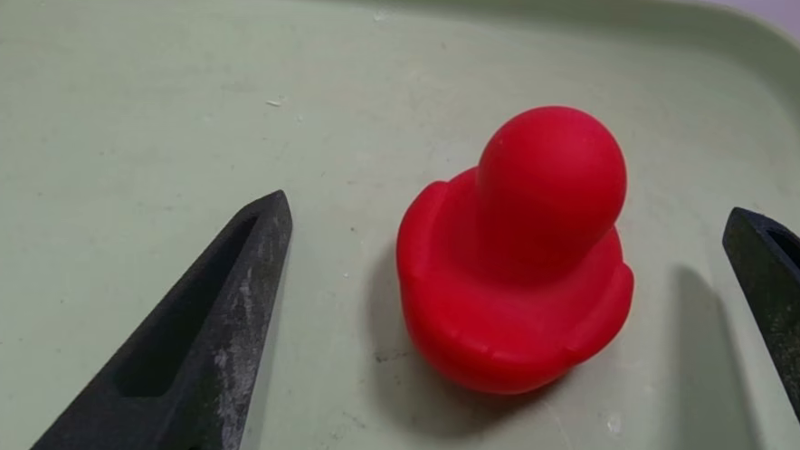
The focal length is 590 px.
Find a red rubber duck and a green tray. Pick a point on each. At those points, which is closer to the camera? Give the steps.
Red rubber duck: at (516, 278), depth ≈ 10.2 cm
Green tray: at (150, 71), depth ≈ 14.5 cm
Comparison: 10.2 < 14.5
Closer: red rubber duck
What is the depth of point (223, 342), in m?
0.09
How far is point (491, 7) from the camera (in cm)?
16.9
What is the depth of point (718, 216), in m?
0.15
